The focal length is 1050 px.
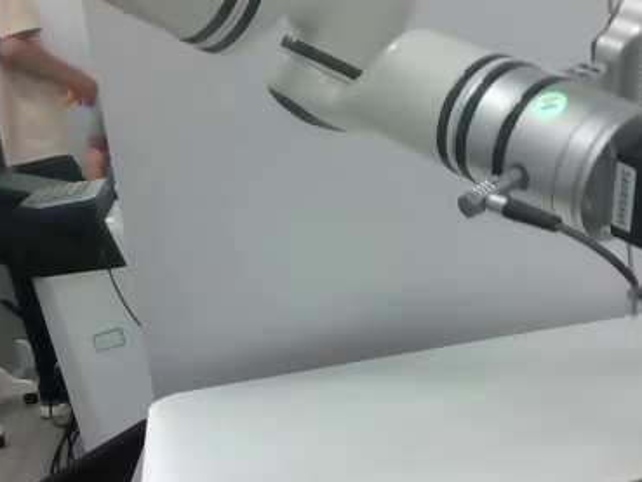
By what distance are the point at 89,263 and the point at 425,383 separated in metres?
0.930

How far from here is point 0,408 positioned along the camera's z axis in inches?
123.43

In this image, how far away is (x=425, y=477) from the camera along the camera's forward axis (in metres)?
0.599

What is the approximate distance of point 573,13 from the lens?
842 millimetres

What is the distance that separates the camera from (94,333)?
160.8cm

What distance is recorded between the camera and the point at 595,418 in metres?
0.643

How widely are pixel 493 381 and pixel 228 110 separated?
0.293m

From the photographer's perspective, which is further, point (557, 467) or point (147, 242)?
point (147, 242)

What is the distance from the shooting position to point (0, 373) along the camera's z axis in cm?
305.8

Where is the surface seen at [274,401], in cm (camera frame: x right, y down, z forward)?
(-3.5, 12.0, 78.2)

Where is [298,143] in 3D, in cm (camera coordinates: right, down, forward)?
(-1.8, -7.7, 83.9)

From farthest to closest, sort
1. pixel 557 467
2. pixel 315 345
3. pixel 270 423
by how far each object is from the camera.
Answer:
1. pixel 315 345
2. pixel 270 423
3. pixel 557 467

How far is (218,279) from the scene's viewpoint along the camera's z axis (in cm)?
85.3

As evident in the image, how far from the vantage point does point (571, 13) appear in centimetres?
84.2

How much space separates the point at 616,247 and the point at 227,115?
0.337m

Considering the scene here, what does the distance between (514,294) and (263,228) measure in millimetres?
215

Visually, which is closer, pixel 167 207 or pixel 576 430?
pixel 576 430

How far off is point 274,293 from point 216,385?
91 millimetres

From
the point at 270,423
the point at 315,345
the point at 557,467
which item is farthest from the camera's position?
the point at 315,345

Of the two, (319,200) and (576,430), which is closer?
(576,430)

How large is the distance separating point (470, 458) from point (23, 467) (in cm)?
224.0

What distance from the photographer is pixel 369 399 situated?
0.755 m

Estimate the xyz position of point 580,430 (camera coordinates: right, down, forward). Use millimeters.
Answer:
(154, 113, 628)
